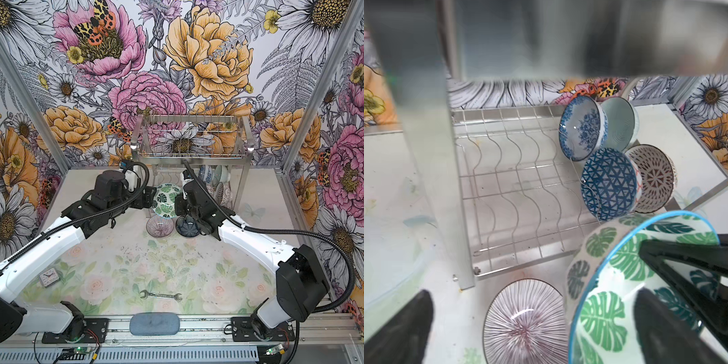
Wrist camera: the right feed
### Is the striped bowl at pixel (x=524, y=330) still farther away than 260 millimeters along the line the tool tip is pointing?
No

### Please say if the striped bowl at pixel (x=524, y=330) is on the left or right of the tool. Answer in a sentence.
Relative to my fingers, the striped bowl at pixel (x=524, y=330) is on my left.

